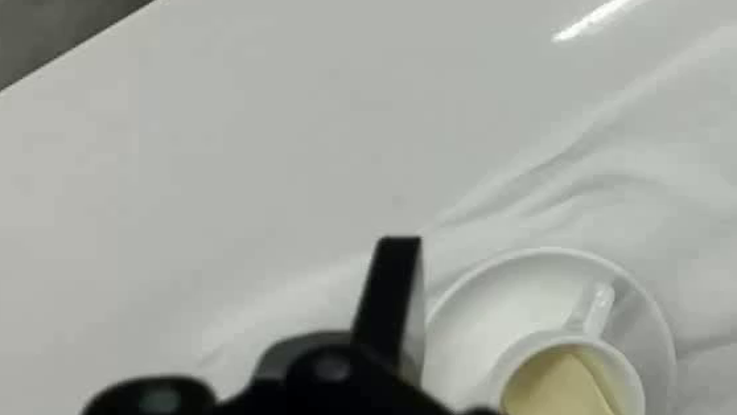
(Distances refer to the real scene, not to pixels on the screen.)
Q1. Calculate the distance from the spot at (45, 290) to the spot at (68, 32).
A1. 35in

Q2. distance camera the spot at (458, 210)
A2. 16in

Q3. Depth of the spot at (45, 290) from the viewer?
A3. 16in

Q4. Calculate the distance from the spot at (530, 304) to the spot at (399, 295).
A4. 11in

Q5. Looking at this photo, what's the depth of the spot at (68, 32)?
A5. 48in

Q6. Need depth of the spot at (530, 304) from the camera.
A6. 16in

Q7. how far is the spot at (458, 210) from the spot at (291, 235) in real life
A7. 3in

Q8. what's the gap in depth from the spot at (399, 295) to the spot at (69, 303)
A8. 11in

